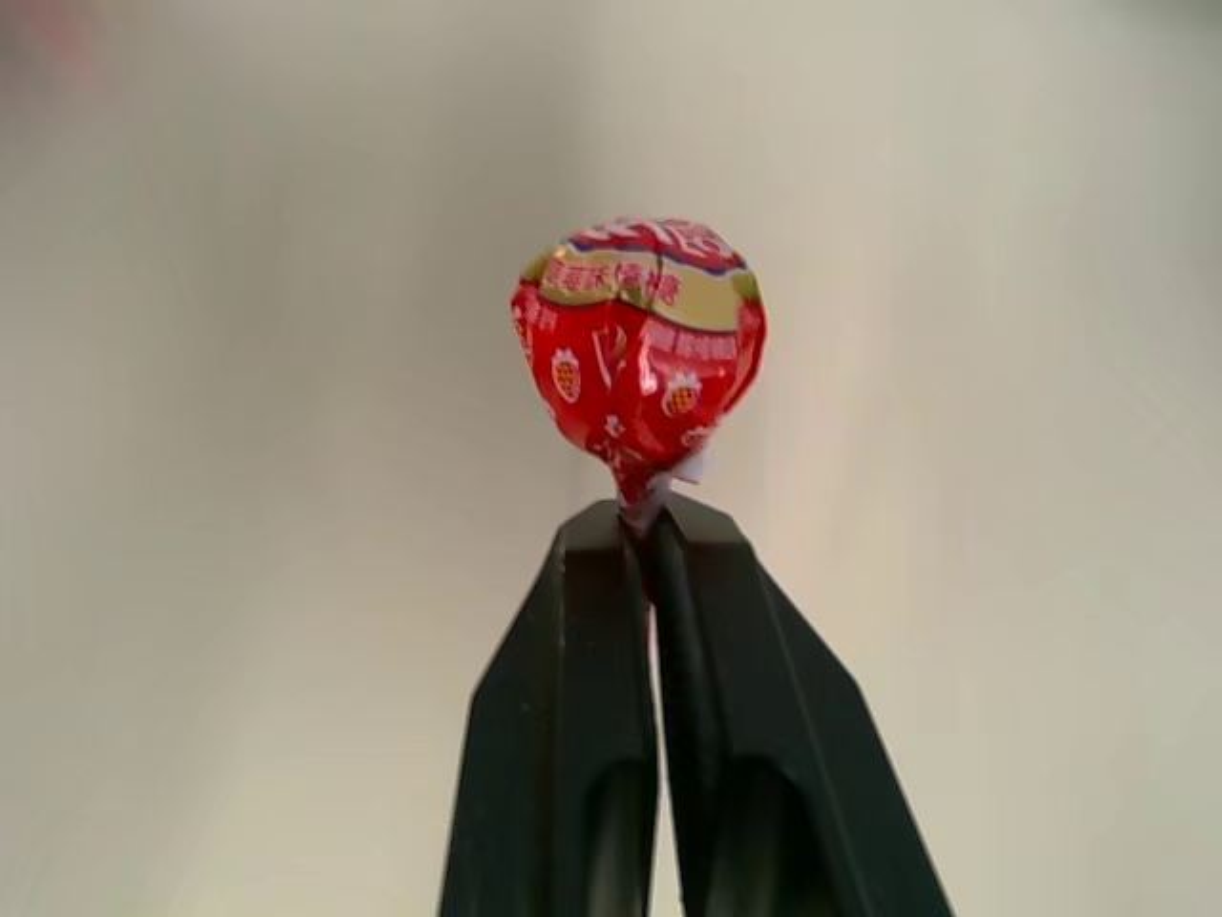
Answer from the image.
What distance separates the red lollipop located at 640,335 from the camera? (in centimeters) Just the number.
8.1

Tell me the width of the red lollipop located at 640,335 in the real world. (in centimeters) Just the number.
2.8

